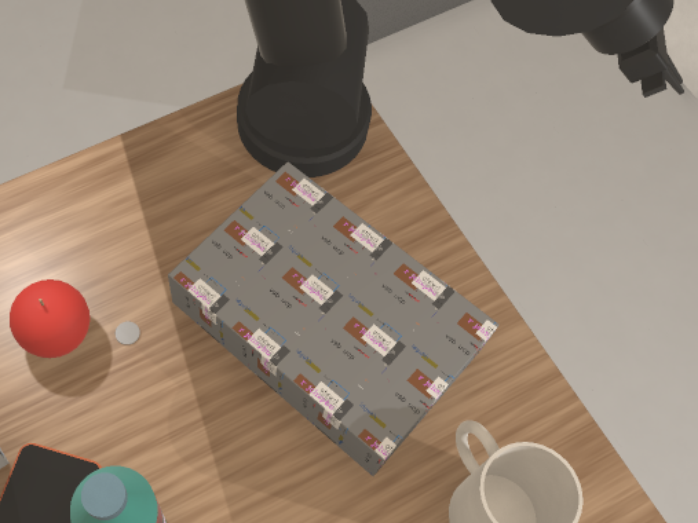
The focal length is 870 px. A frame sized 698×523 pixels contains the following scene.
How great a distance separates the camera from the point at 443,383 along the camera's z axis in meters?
0.75

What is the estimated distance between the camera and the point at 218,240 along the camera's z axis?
0.79 metres

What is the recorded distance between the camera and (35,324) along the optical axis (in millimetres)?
732

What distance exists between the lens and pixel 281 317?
0.76 meters

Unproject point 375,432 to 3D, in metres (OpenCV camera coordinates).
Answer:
(0.021, 0.141, 0.724)

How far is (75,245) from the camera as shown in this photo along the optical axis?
0.84 m

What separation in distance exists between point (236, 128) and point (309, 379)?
1.019 feet

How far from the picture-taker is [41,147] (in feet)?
5.91

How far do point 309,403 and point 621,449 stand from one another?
3.535 feet

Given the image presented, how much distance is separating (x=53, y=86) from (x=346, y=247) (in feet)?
4.29

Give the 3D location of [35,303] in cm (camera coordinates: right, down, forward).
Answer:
(-27.2, 3.6, 73.7)

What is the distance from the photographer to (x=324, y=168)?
0.89 meters

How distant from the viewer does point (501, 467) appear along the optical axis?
2.475ft

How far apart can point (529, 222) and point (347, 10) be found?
3.611ft
